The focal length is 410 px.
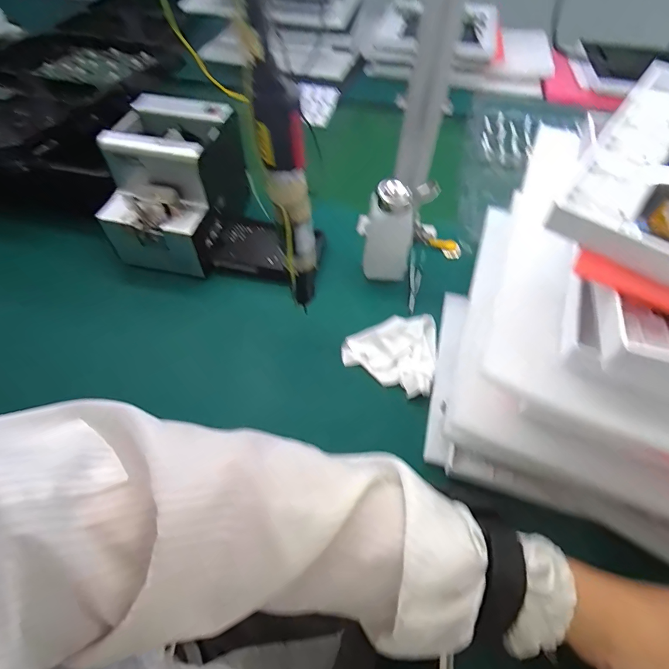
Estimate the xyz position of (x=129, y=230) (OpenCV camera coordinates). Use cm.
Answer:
(-25.1, -12.7, 50.4)

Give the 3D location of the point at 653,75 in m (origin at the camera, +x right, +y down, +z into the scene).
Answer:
(0.267, -0.217, 0.345)

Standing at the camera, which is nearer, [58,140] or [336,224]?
[58,140]

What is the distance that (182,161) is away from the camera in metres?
0.474

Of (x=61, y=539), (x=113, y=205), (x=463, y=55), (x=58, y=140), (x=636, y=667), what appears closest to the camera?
(x=61, y=539)

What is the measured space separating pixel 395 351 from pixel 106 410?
1.017ft

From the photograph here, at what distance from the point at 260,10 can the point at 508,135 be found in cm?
50.6

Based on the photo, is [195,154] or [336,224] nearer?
[195,154]

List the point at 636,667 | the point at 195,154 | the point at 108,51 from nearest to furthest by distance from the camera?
the point at 636,667 → the point at 195,154 → the point at 108,51

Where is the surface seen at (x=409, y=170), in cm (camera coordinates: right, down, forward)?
(9.1, -19.7, 49.6)

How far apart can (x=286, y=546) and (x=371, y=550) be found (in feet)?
0.166

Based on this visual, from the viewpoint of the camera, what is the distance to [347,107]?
0.898 metres

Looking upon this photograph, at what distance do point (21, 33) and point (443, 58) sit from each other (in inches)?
45.69

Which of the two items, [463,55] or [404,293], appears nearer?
[404,293]

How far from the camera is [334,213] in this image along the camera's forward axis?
3.119 ft

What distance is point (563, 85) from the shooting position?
35.34 inches

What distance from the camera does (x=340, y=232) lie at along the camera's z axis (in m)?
0.995

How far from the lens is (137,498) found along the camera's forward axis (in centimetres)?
21.3

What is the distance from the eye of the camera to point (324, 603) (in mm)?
247

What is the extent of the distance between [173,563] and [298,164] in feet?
0.885

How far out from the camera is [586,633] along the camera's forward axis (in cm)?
23.7

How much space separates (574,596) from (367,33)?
1078mm

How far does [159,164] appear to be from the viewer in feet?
1.630
